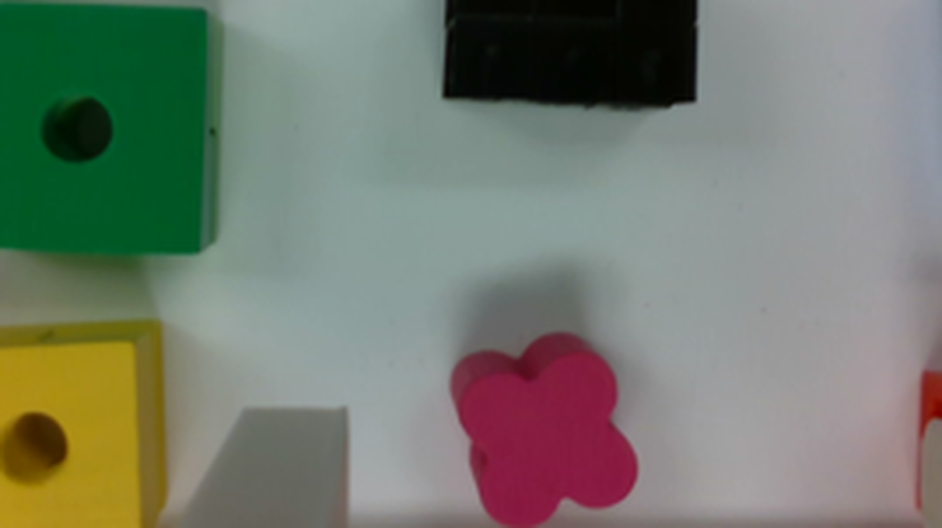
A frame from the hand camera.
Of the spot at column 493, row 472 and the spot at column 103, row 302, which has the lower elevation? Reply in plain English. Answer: Of the spot at column 493, row 472 and the spot at column 103, row 302, the spot at column 103, row 302 is lower.
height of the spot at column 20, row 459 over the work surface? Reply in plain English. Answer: The spot at column 20, row 459 is 0.022m above the work surface.
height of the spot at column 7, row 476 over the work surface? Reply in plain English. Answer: Relative to the work surface, the height of the spot at column 7, row 476 is 0.029m.
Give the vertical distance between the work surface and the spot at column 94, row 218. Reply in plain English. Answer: Relative to the work surface, the height of the spot at column 94, row 218 is 0.028m.
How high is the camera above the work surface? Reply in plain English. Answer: The camera is 0.288m above the work surface.
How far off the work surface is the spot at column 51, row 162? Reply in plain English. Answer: The spot at column 51, row 162 is 0.028m above the work surface.
